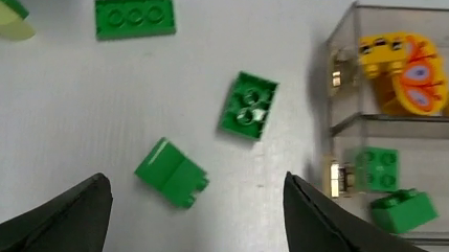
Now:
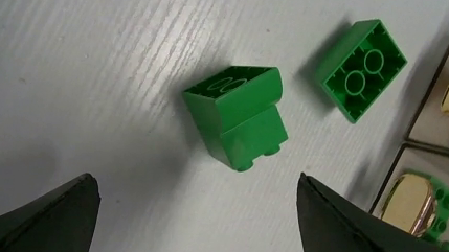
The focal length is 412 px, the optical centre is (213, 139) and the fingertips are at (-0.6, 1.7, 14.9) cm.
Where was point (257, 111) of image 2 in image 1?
[175, 165]
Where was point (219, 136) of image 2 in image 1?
[161, 190]
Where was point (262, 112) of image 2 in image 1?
[180, 164]
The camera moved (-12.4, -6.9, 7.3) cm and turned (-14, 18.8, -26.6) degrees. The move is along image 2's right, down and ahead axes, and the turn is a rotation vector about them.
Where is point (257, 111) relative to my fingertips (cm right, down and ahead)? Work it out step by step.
Same point in image 1: (175, 165)
Lens distortion: small
Corrected for the turn = (175, 165) rotated by (14, -18.8, 26.6) degrees = (47, 8)
Disparity in x = 47 - 257 = -210 px
Pixels from centre = 47 - 213 = -166 px
Depth = (focal length · move right - pixels from centre · move ahead) / disparity = (412 · (-12.4) - (-166) · 7.3) / (-210) = (-5108.8 - (-1211.8)) / (-210) = -3897 / (-210) = 18.6 cm
Right of the camera = (x - centre x) · depth / focal length = (257 - 213) · 18.6 / 412 = 2.0 cm
Down from the camera = (y - centre y) · depth / focal length = (111 - 139) · 18.6 / 412 = -1.3 cm
Offset = (right, down, depth) - fingertips = (2.0, -1.3, 18.6) - (-0.6, 1.7, 14.9) = (2.6, -3.0, 3.7) cm
If I closed now, would that point be between the fingertips? no
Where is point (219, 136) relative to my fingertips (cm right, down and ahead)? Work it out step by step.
Same point in image 1: (161, 190)
Lens distortion: small
Corrected for the turn = (161, 190) rotated by (14, -18.8, 26.6) degrees = (20, 26)
Disparity in x = 20 - 219 = -199 px
Pixels from centre = 20 - 213 = -193 px
Depth = (focal length · move right - pixels from centre · move ahead) / disparity = (412 · (-12.4) - (-193) · 7.3) / (-199) = (-5108.8 - (-1408.9)) / (-199) = -3699.9 / (-199) = 18.6 cm
Right of the camera = (x - centre x) · depth / focal length = (219 - 213) · 18.6 / 412 = 0.3 cm
Down from the camera = (y - centre y) · depth / focal length = (136 - 139) · 18.6 / 412 = -0.1 cm
Offset = (right, down, depth) - fingertips = (0.3, -0.1, 18.6) - (-0.6, 1.7, 14.9) = (0.9, -1.8, 3.7) cm
If I closed now, would that point be between the fingertips? no
